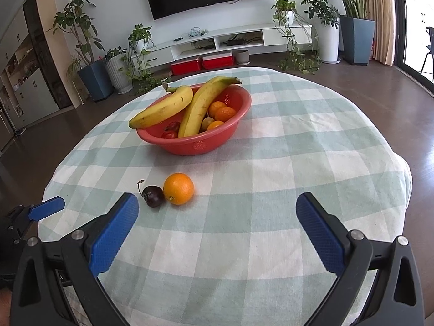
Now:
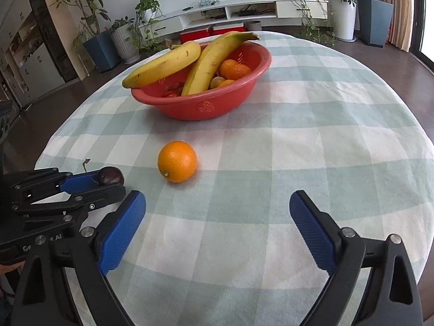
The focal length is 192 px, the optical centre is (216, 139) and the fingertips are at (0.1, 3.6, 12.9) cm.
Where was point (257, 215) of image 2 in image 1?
[242, 226]
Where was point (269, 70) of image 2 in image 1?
[251, 108]
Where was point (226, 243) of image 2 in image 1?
[219, 248]
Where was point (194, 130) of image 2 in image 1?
[190, 164]
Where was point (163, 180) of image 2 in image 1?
[167, 203]
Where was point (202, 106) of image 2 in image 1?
[196, 144]
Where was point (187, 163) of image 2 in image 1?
[187, 189]
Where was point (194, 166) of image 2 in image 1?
[192, 192]
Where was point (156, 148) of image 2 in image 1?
[160, 178]
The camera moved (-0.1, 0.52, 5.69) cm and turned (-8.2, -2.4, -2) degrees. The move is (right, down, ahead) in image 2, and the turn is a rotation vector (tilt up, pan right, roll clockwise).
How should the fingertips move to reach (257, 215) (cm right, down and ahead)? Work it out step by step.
Same point in image 1: (242, 226)
Lens distortion: too large to triangulate
Depth by eye ≈ 14.9 cm
Right of the camera ≈ 3.4 cm
Down from the camera ≈ 6.3 cm
From the fingertips = (right, down, depth) − fingertips = (3.4, 6.3, 14.9) − (0.1, 3.6, 12.9) = (3.3, 2.7, 2.0) cm
Between the fingers? no
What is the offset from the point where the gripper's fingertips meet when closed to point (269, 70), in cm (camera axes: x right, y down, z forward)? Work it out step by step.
Same point in image 1: (251, 108)
Lens distortion: too large to triangulate
Depth by eye ≈ 30.8 cm
Right of the camera ≈ 9.0 cm
Down from the camera ≈ -11.8 cm
From the fingertips = (right, down, depth) − fingertips = (9.0, -11.8, 30.8) − (0.1, 3.6, 12.9) = (8.9, -15.4, 17.9) cm
Between the fingers? no
